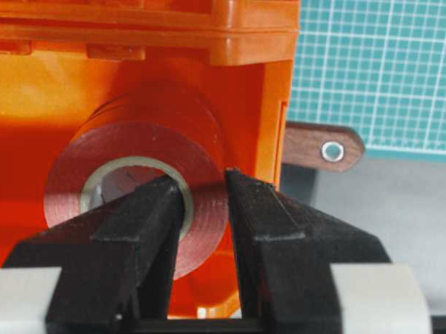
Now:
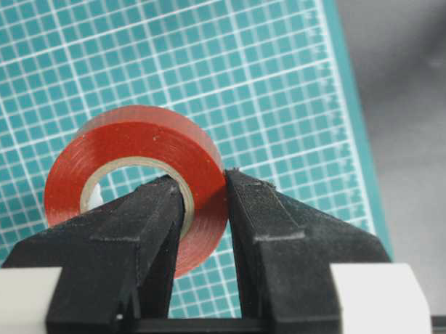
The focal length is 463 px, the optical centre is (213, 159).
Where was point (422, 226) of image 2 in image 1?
out of view
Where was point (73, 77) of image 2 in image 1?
out of view
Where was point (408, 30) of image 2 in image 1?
out of view
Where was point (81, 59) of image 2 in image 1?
out of view
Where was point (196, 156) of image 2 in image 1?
moved
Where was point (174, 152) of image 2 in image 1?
moved
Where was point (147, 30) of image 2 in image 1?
out of view
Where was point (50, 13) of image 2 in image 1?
out of view
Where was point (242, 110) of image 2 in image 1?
out of view
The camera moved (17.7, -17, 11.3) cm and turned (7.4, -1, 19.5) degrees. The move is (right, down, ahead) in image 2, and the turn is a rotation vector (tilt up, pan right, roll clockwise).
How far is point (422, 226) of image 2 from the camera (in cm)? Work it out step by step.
Match in image 1: out of view, so can't triangulate
Estimated depth ≈ 29.5 cm
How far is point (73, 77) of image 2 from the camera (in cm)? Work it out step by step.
Match in image 1: out of view, so can't triangulate
Estimated depth ≈ 28.4 cm
